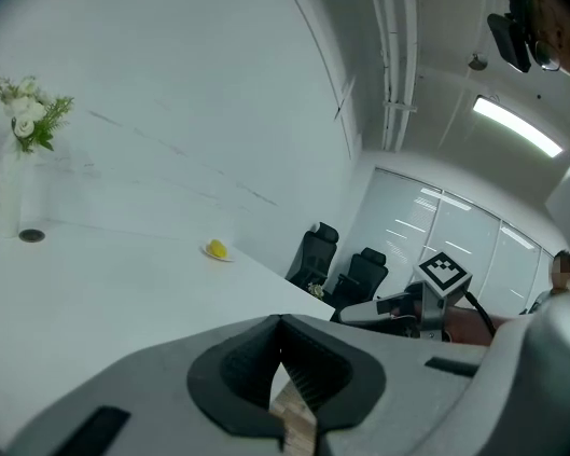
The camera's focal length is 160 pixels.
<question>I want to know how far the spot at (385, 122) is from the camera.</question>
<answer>6.1 feet</answer>
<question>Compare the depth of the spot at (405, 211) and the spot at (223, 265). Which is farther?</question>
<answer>the spot at (405, 211)</answer>
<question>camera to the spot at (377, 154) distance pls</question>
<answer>8.1 feet</answer>
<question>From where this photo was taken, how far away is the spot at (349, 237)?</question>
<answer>8.3 feet</answer>
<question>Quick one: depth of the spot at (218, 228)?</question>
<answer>2.5 feet</answer>
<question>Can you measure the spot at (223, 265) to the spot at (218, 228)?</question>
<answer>0.8 feet</answer>
